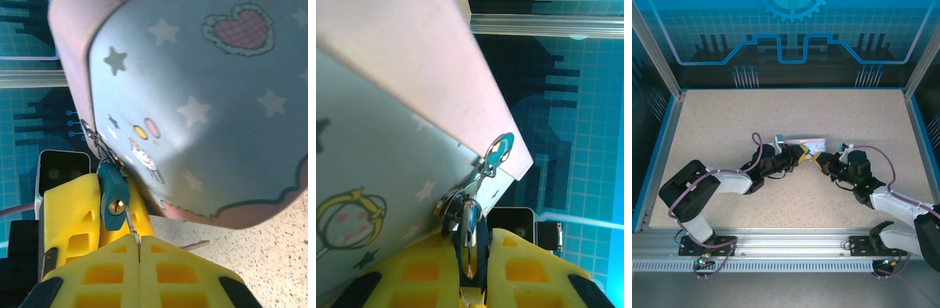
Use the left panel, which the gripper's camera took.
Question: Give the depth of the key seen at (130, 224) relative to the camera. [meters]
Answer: 0.115 m

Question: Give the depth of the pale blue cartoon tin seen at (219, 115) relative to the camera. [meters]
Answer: 0.051 m

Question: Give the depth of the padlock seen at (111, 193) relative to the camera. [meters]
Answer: 0.112 m

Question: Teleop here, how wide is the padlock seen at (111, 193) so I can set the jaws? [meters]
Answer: 0.013 m

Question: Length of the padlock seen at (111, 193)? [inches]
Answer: 1.3 in

